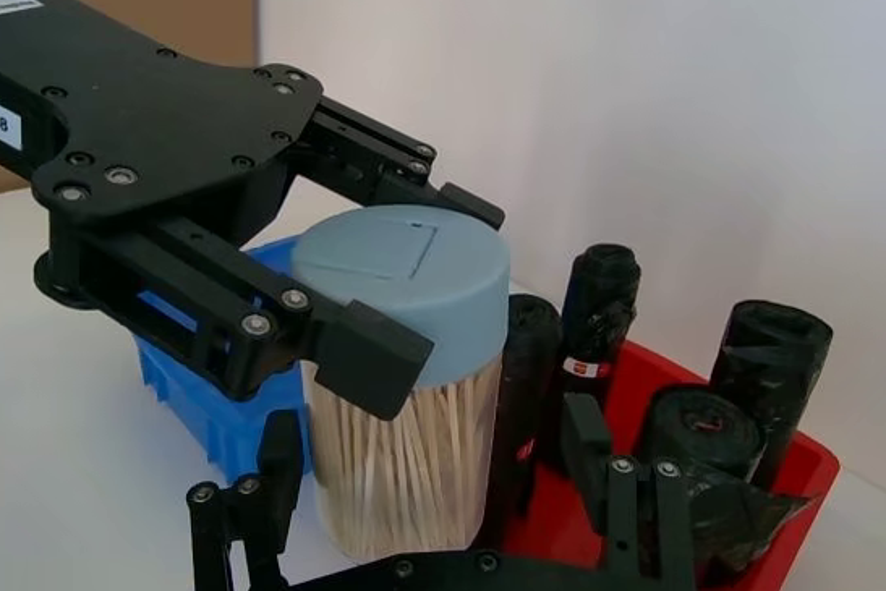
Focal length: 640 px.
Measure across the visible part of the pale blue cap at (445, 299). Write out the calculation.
Physical span ≈ 4.9 cm
Edges: (348, 212), (501, 349)
Apparent span = √((501 - 348)² + (349 - 212)²) = 205 px
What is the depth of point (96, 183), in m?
0.118
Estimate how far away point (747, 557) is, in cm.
25.2
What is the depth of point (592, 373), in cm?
38.5
